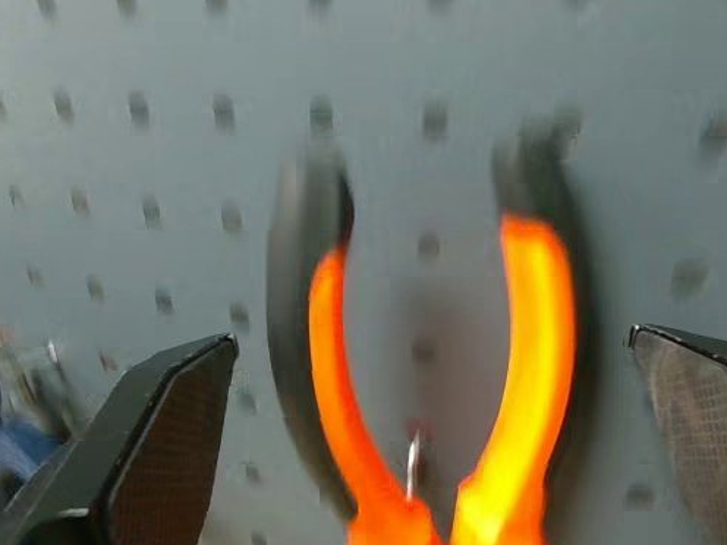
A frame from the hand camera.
### Of the surface at [444, 342] and the pliers at [504, 498], which lies nearer to the camera?
The pliers at [504, 498] is closer.

### If I'm looking through this camera, how far away is the surface at [75, 71]?
I'd say 14.7cm.

### Estimate the camera's range to the surface at [614, 110].
That's 10.5cm.

### What depth would a depth sensor at the camera report for the surface at [667, 248]?
I'd estimate 10.7cm.

### What's the distance to the surface at [18, 151] from the camera position?
Its depth is about 16.3cm.

### Is the surface at [438, 216] nearer the camera than the surface at [147, 431] is? Yes or no?
No.

